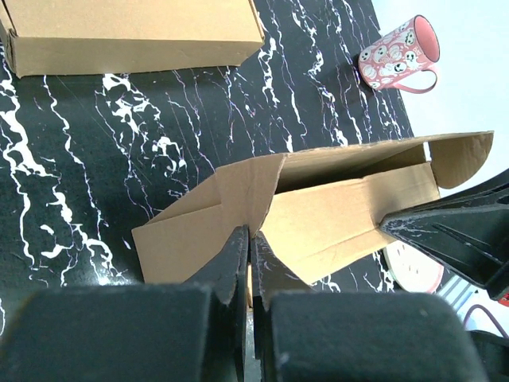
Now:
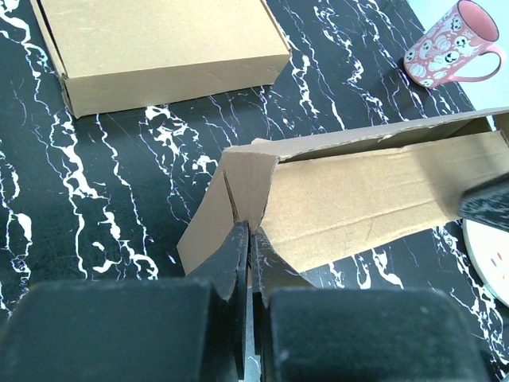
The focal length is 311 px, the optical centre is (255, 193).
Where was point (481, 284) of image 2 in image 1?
[387, 269]
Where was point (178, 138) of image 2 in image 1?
[138, 114]
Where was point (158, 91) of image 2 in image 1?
[120, 60]
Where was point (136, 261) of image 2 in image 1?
[89, 246]
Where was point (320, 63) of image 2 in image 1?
[285, 49]
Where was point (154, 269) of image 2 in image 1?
[108, 254]
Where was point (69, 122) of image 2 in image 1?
[9, 81]
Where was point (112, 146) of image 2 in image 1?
[63, 116]
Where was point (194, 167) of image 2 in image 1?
[154, 149]
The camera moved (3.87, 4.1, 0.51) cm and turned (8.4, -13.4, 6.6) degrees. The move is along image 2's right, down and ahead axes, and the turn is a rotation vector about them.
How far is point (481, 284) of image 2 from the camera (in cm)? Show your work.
In image 1: (387, 269)
Lens distortion: small
With the camera's turn undone = (387, 269) rotated by (-8.4, 13.4, -6.6) degrees = (507, 311)
Parallax in y = 311 - 284 = 27 px
Pixels from centre = 311 - 193 = 118 px
Depth = (focal length * move down - pixels from centre * move ahead) / parallax = (311 * 4.1 - 118 * 0.51) / 27 = (1275.1 - 60.18) / 27 = 1214.92 / 27 = 45.0 cm
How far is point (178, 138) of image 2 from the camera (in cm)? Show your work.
In image 1: (138, 114)
Lens distortion: small
With the camera's turn undone = (138, 114) rotated by (-8.4, 13.4, -6.6) degrees = (212, 173)
Parallax in y = 173 - 138 = 35 px
Pixels from centre = 173 - 193 = -20 px
Depth = (focal length * move down - pixels from centre * move ahead) / parallax = (311 * 4.1 - (-20) * 0.51) / 35 = (1275.1 - (-10.2)) / 35 = 1285.3 / 35 = 36.7 cm
